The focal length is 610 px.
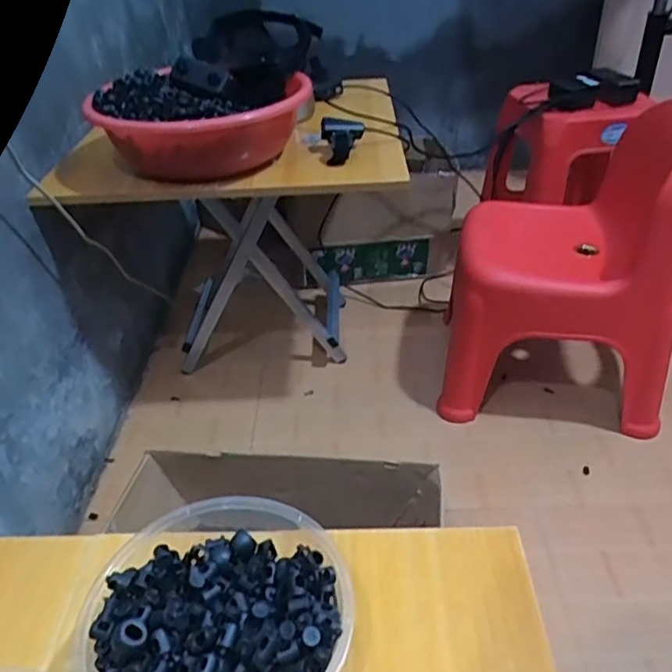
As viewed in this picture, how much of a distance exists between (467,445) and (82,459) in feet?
2.282

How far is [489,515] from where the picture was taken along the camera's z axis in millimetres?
998

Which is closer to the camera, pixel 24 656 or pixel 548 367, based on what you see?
pixel 24 656

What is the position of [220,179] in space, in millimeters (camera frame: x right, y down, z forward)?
(-179, -244, 942)

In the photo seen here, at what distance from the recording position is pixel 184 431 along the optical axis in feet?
3.887

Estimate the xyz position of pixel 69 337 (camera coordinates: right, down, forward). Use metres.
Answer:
(-0.462, 0.003, 1.049)

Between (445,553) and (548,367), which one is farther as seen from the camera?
(548,367)

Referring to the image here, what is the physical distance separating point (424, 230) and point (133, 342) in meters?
0.761

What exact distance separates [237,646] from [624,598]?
77.7 centimetres

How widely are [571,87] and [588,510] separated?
0.829 m

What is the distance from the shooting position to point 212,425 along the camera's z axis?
1.175 meters

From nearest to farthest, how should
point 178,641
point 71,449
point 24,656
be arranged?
point 178,641 → point 24,656 → point 71,449

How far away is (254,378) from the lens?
1.321 metres

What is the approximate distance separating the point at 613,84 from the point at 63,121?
1083 mm

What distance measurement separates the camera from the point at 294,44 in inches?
40.83

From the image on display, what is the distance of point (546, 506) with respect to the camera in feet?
3.329

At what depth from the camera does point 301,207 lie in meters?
1.405

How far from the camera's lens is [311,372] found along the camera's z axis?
133.0 cm

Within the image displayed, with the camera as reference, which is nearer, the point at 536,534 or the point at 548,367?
the point at 536,534

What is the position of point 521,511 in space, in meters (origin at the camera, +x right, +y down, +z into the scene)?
(0.309, 0.293, 1.010)

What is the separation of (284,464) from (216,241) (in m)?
1.112

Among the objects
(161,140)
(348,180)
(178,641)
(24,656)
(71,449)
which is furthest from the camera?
(71,449)

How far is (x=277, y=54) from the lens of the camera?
1047 mm
